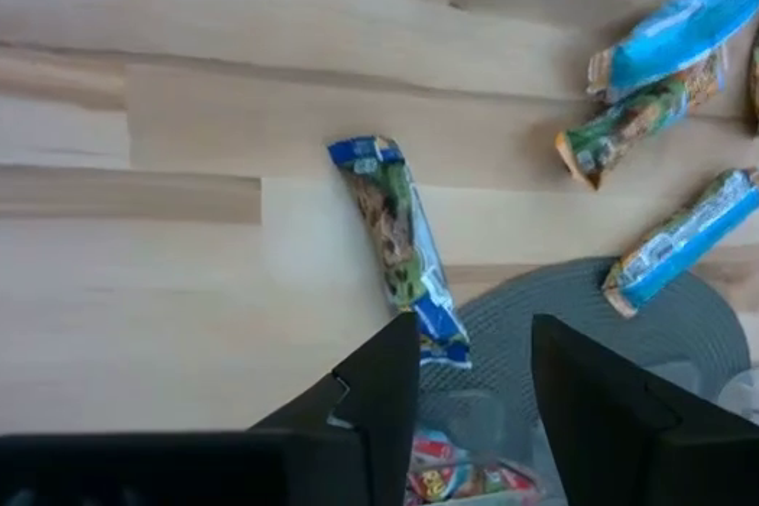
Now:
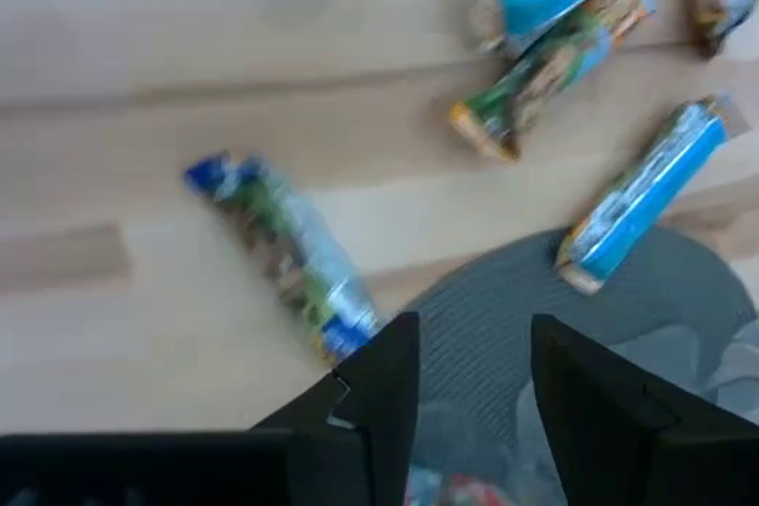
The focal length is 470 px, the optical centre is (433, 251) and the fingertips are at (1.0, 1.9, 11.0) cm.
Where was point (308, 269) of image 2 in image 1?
[414, 249]
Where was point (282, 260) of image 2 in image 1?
[397, 237]
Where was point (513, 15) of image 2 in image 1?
[617, 70]
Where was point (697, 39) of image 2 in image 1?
[750, 119]
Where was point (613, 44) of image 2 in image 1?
[689, 109]
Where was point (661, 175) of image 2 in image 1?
[705, 225]
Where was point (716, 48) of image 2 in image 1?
out of view
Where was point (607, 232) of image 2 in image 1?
[652, 266]
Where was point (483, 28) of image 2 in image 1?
[594, 75]
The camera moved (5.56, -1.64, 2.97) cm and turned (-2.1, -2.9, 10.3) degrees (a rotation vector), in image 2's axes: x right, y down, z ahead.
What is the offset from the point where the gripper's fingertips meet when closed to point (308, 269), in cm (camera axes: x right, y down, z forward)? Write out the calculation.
Same point in image 1: (414, 249)
Lens distortion: small
With the camera's turn undone = (414, 249) rotated by (2.1, 2.9, -10.3) degrees = (436, 233)
Parallax in x = 436 - 308 = 128 px
Pixels from centre = 436 - 433 = 3 px
Depth = (focal length * move right - pixels from centre * move ahead) / parallax = (470 * 5.56 - 3 * 2.97) / 128 = (2613.2 - 8.91) / 128 = 2604.29 / 128 = 20.3 cm
Right of the camera = (x - centre x) * depth / focal length = (308 - 433) * 20.3 / 470 = -5.4 cm
Down from the camera = (y - centre y) * depth / focal length = (269 - 251) * 20.3 / 470 = 0.8 cm
Offset = (right, down, depth) - fingertips = (-5.4, 0.8, 20.3) - (1.0, 1.9, 11.0) = (-6.4, -1.1, 9.3) cm
Would the fingertips close on that exact spot? no
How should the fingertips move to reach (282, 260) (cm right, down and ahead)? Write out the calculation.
Same point in image 1: (397, 237)
Lens distortion: small
With the camera's turn undone = (397, 237) rotated by (2.1, 2.9, -10.3) degrees = (417, 224)
Parallax in x = 417 - 282 = 135 px
Pixels from centre = 417 - 433 = -16 px
Depth = (focal length * move right - pixels from centre * move ahead) / parallax = (470 * 5.56 - (-16) * 2.97) / 135 = (2613.2 - (-47.52)) / 135 = 2660.72 / 135 = 19.7 cm
Right of the camera = (x - centre x) * depth / focal length = (282 - 433) * 19.7 / 470 = -6.3 cm
Down from the camera = (y - centre y) * depth / focal length = (260 - 251) * 19.7 / 470 = 0.4 cm
Offset = (right, down, depth) - fingertips = (-6.3, 0.4, 19.7) - (1.0, 1.9, 11.0) = (-7.3, -1.5, 8.7) cm
Would the fingertips close on that exact spot? no
